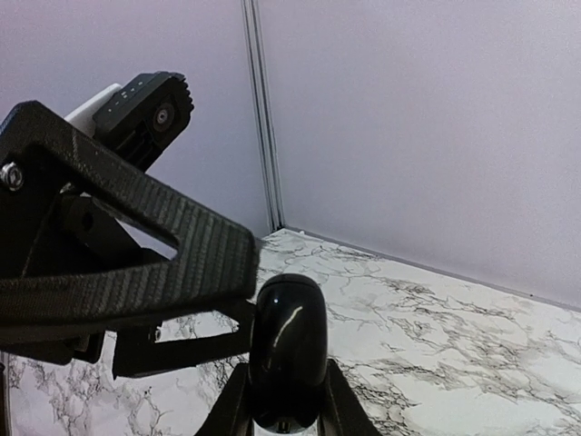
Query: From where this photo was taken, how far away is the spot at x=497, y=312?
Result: ~38.8cm
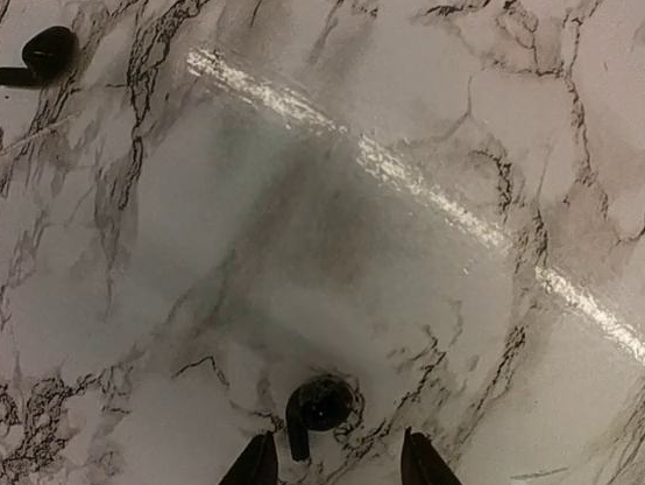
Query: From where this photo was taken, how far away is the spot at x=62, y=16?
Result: ~9.1cm
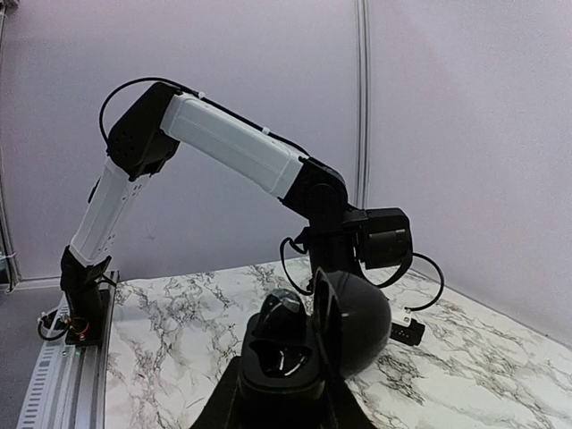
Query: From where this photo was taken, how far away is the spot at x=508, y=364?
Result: ~35.3cm
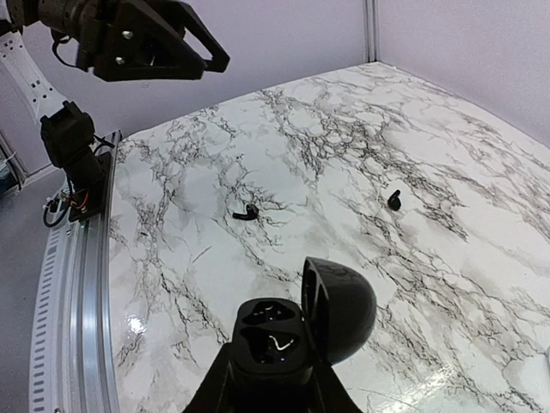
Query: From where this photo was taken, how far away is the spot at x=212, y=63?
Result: ~22.0cm
